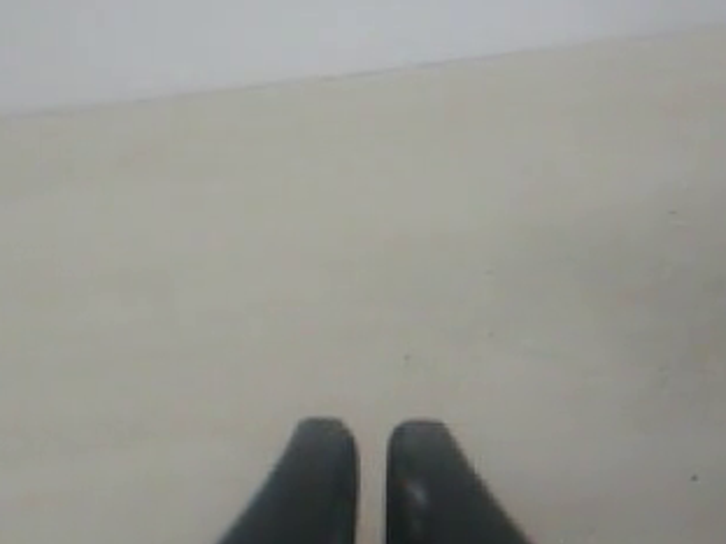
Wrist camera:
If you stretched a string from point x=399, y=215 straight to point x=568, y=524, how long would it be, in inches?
I'd say 8.2in.

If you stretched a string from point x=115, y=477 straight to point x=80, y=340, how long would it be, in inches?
I'd say 3.5in.

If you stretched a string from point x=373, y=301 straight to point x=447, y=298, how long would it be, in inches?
I'd say 1.2in.

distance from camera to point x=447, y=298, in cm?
47.5cm, roughly.

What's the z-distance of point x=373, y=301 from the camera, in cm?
Looks like 48.0cm.

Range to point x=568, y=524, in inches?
Point x=568, y=524 sits about 14.3in away.

